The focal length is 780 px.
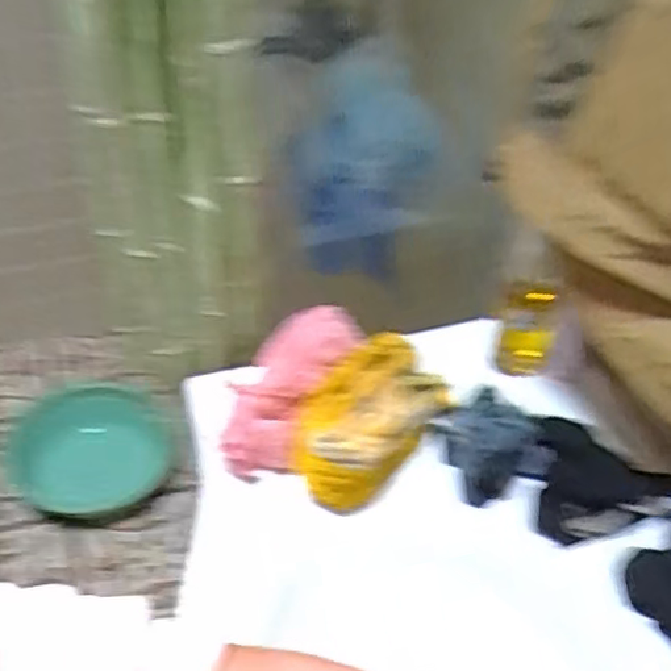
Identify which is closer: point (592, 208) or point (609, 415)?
point (592, 208)

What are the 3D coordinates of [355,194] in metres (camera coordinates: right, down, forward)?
(0.024, -0.165, 0.942)

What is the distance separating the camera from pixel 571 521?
0.688 m

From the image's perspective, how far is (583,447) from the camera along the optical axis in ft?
2.361

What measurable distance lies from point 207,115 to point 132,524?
129.5 centimetres

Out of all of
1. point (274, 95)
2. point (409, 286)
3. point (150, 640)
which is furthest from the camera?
point (274, 95)

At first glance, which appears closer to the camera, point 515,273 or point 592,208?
point 592,208

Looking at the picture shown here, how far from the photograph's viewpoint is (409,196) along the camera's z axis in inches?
40.26

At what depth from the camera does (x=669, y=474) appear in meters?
0.723

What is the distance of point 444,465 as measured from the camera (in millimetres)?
722

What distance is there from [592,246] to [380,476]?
254 mm

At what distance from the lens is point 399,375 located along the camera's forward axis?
0.755 meters

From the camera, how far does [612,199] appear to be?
57.5 cm

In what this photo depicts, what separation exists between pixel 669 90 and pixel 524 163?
13.4 cm

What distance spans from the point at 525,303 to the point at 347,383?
217 mm

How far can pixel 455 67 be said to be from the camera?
91.7 cm

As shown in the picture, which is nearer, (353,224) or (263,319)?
(263,319)

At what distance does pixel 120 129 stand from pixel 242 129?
3.80 inches

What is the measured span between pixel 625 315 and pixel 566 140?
141 mm

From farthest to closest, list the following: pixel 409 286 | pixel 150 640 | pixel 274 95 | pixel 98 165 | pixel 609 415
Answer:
pixel 274 95, pixel 409 286, pixel 609 415, pixel 98 165, pixel 150 640

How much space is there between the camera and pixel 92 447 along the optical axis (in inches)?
71.74

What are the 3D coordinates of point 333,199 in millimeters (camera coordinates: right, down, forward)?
(-2, -159, 940)

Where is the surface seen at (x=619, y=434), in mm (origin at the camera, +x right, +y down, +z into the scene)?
(296, 104, 804)
